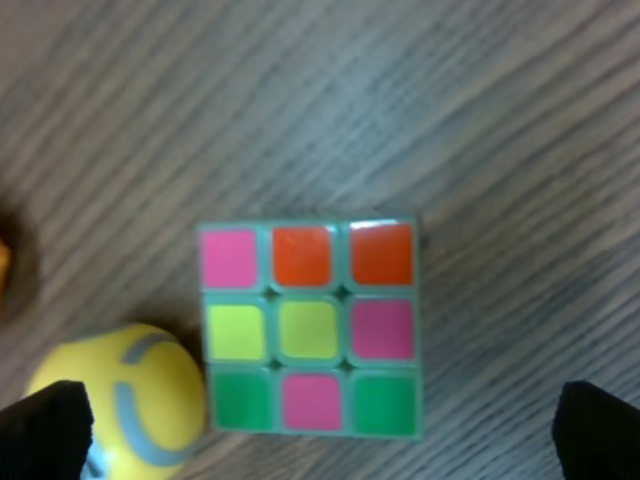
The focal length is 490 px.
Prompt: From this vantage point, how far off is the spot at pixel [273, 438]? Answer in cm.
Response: 18.9 cm

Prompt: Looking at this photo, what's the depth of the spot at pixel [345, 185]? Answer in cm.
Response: 17.4 cm

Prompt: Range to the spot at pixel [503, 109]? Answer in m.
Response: 0.162 m

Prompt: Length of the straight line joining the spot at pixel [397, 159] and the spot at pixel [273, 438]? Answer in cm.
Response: 11.5 cm

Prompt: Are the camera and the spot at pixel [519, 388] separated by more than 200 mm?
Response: no

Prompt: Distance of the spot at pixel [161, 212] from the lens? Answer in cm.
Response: 18.8 cm

